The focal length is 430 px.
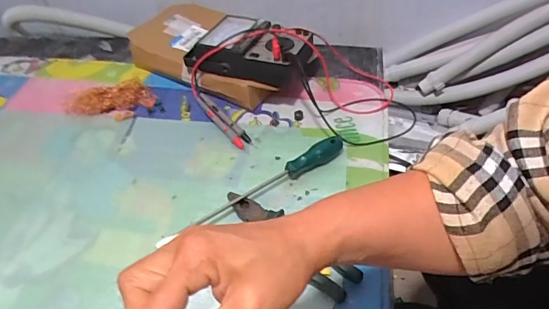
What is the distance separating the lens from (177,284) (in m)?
0.246

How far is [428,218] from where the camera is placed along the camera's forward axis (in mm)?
295

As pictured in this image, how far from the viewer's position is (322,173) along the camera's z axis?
0.603 meters

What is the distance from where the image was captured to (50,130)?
677mm

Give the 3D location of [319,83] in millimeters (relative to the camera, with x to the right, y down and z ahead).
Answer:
(78, -122, 739)

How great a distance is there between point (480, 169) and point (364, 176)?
1.017 ft

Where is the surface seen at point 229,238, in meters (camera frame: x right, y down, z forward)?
(-0.028, 0.051, 0.261)

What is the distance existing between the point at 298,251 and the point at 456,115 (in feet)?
2.410

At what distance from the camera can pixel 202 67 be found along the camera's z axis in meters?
0.684

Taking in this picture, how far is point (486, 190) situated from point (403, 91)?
65.7 centimetres

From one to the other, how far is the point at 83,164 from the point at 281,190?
11.79 inches

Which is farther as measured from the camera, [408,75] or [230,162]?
[408,75]

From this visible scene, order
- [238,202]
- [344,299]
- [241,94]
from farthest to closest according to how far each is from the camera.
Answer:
[241,94]
[238,202]
[344,299]

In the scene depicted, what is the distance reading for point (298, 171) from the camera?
58.8 centimetres

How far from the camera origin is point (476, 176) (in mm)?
292

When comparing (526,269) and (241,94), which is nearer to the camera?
(526,269)

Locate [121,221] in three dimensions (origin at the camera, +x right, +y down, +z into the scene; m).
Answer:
(-0.205, 0.090, 0.570)

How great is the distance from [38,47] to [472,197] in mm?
914

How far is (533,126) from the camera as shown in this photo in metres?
0.305

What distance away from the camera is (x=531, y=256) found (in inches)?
11.89

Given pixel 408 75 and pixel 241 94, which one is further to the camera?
pixel 408 75

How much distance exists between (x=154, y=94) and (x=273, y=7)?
1.137 ft

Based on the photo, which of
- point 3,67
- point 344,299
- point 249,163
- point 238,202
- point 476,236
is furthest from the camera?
point 3,67
